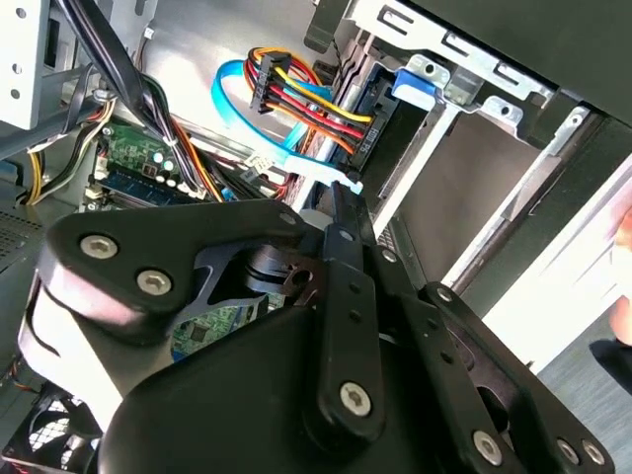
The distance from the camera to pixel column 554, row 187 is 0.154 meters.
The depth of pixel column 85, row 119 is 0.269 meters.
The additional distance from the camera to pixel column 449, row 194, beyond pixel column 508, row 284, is 0.081 meters.
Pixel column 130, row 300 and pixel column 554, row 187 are 0.157 meters apart.
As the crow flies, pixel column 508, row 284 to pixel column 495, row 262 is 0.015 meters.
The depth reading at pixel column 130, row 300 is 0.067 meters.
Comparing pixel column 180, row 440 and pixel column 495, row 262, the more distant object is pixel column 495, row 262.
